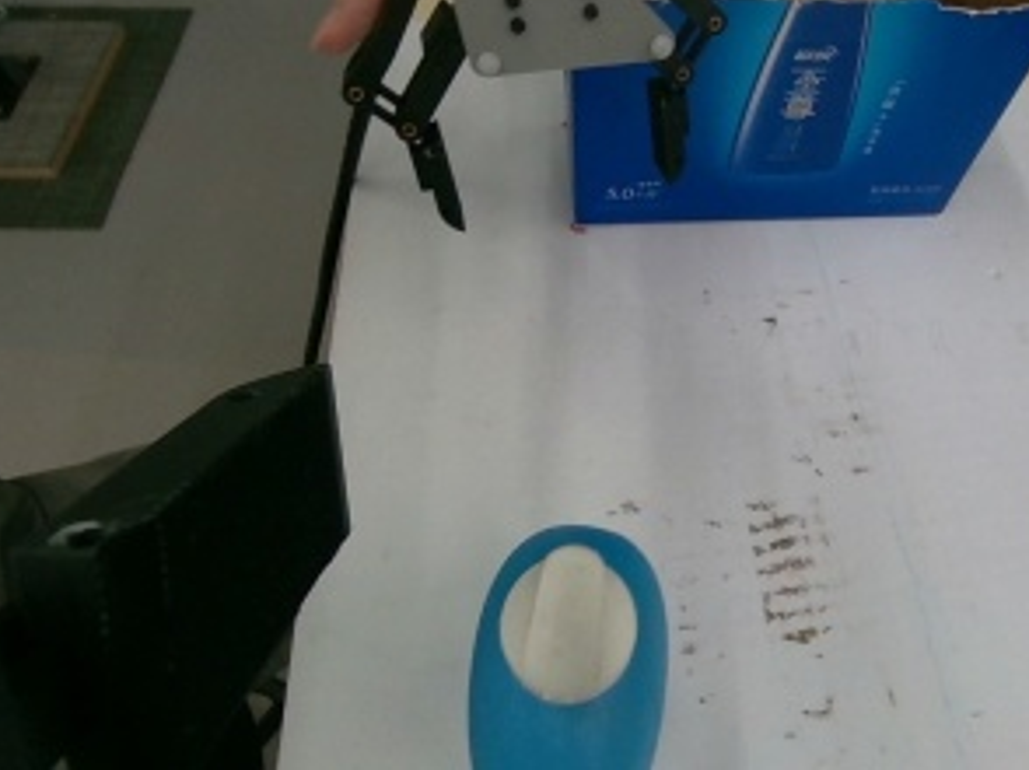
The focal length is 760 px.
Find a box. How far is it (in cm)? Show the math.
Pixel: (817, 96)
Edges: (572, 77), (1020, 77)
Apparent span = 1020 - 572 = 448 px
True span ≈ 23.8 cm
Distance = focal length × true span / apparent span = 760 × 23.8 / 448 = 40.4 cm
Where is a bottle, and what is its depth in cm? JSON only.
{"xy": [568, 656], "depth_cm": 17.2}
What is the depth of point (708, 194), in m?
0.465
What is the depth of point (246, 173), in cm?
135.2
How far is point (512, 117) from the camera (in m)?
0.534
